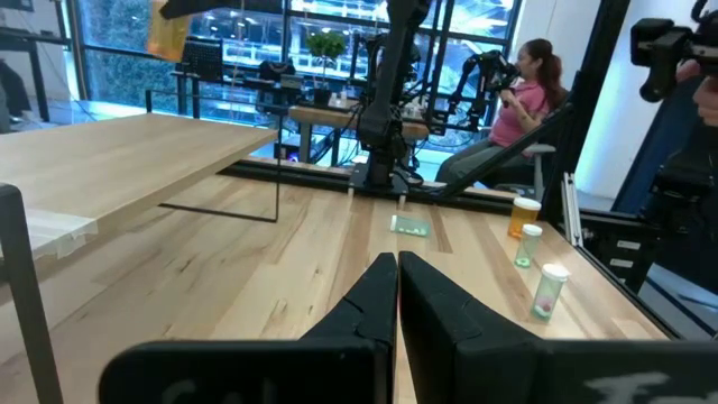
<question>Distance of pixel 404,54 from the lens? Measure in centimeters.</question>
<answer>68.3 cm</answer>
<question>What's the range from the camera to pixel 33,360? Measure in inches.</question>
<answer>6.9 in</answer>
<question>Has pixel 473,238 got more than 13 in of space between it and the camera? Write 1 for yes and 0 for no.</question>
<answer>1</answer>
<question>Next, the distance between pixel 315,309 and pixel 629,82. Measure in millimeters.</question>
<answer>4198 mm</answer>
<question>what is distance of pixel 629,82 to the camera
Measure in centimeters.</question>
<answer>342.6 cm</answer>
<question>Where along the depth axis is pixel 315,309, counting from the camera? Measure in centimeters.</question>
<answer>38.9 cm</answer>
